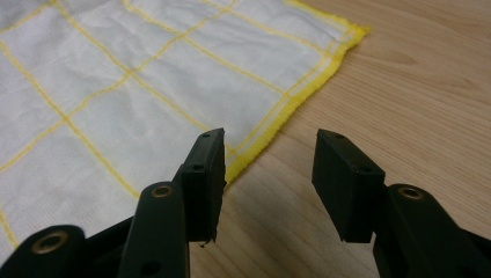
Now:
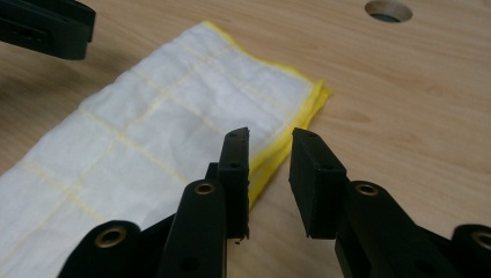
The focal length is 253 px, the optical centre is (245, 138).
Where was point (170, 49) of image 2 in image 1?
out of view
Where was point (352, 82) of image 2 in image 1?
[396, 23]
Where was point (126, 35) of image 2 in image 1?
out of view
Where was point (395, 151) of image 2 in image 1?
[446, 96]
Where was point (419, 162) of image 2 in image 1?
[476, 110]
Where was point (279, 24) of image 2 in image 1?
out of view
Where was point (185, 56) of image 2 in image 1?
out of view
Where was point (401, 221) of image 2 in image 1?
on the gripper
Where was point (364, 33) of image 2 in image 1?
out of view
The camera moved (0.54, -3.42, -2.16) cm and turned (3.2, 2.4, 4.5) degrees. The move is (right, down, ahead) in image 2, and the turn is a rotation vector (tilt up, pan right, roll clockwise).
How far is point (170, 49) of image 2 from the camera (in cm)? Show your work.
In image 1: out of view, so can't triangulate
Depth ≈ 19.6 cm
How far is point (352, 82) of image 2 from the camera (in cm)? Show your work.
In image 1: (396, 23)
Lens distortion: small
Without the rotation = (396, 23) rotated by (-3.2, -2.4, -4.5) degrees = (370, 32)
Parallax in y = 32 − 82 = -50 px
Pixels from centre = 32 − 138 = -106 px
Depth = (focal length × move down − pixels from centre × move ahead) / parallax = (253 × (-3.42) − (-106) × (-2.16)) / (-50) = (-865.26 − 228.96) / (-50) = -1094.22 / (-50) = 21.9 cm
